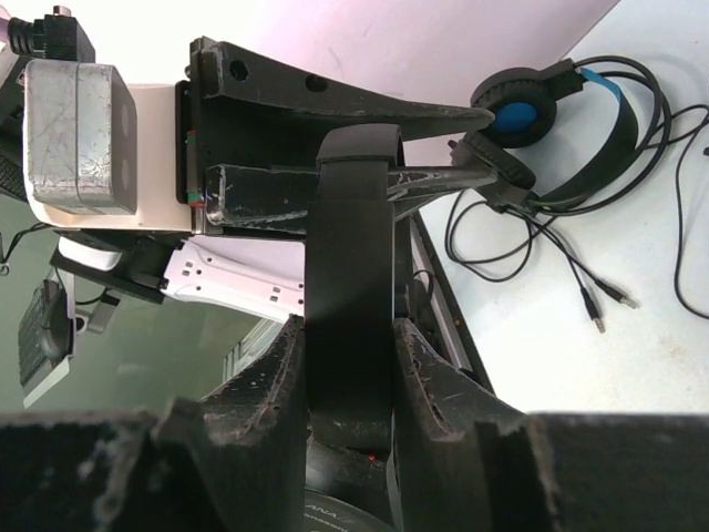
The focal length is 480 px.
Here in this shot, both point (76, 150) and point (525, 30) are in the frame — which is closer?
point (76, 150)

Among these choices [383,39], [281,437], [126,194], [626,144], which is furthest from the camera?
[383,39]

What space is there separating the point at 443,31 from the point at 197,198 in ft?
1.885

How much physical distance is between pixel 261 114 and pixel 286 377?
130 mm

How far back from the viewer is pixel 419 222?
725mm

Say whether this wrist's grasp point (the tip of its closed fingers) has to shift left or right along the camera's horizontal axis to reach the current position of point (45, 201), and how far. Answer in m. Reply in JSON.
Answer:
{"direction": "left", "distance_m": 0.091}

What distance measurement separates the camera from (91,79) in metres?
0.140

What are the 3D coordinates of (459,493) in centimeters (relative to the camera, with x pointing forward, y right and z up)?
(5.2, 1.2, -2.5)

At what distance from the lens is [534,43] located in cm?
67.5

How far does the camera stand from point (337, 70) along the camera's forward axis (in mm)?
662

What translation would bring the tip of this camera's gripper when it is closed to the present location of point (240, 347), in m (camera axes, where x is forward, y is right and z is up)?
(0.905, -0.250, -0.162)

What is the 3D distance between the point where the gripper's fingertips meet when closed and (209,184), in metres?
0.079

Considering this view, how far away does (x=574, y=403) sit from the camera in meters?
0.434

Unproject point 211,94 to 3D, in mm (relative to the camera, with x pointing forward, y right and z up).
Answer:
(181, -55, 65)

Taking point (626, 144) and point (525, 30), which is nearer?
point (626, 144)

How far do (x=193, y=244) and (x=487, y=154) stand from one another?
1.140 feet

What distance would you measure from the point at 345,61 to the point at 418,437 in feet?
2.154

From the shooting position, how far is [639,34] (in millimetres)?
533

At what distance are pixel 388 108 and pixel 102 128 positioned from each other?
11.1 centimetres

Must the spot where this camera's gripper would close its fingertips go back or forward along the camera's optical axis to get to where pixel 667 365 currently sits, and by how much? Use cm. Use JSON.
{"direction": "forward", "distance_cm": 23.7}

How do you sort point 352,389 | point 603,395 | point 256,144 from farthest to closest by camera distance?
point 603,395, point 256,144, point 352,389

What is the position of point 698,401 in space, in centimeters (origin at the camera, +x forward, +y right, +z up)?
(36.0, 26.3, -10.4)

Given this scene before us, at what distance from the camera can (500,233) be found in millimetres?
587

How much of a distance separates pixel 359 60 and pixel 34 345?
0.666m

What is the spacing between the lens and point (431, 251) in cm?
67.8

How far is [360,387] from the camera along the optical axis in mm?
124

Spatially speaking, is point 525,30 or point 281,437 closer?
point 281,437
